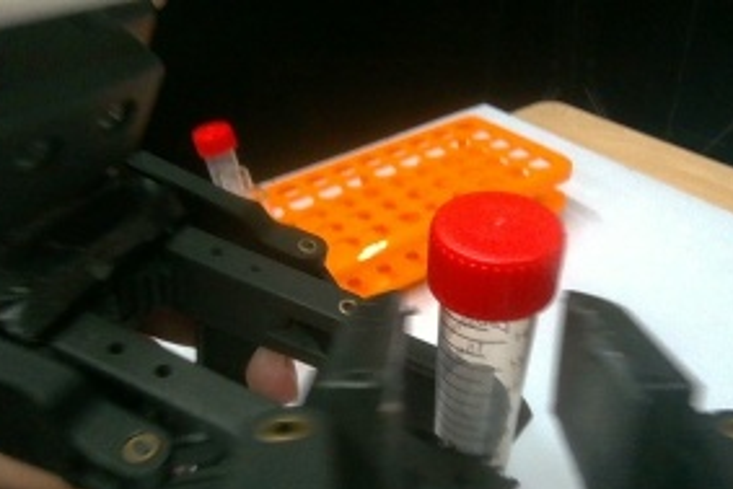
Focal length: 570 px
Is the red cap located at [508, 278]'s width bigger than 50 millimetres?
nope
